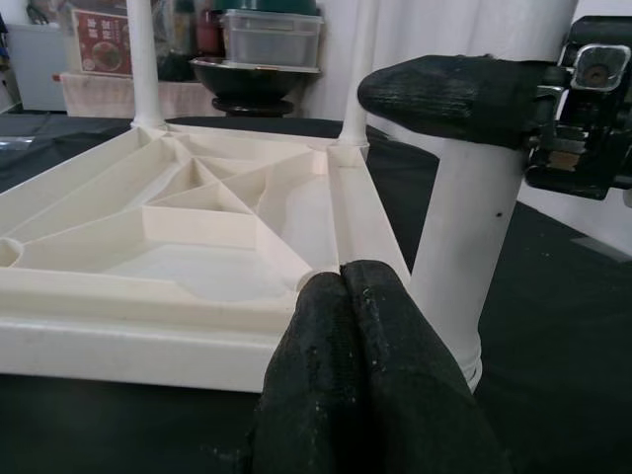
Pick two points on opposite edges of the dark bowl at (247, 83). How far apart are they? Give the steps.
Real size ≈ 23.5 cm
Edges: (195, 75), (291, 90)
Size in the image = √((291 - 195)² + (90 - 75)²) = 97 px
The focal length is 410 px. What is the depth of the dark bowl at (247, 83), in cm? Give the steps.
Distance = focal length × real size / size in the image = 410 × 23.5 / 97 = 99.3 cm
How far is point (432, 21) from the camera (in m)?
0.664
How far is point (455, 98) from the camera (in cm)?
12.8
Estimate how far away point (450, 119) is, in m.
0.132
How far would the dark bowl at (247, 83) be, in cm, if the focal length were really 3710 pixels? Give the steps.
Distance = focal length × real size / size in the image = 3710 × 23.5 / 97 = 898.8 cm
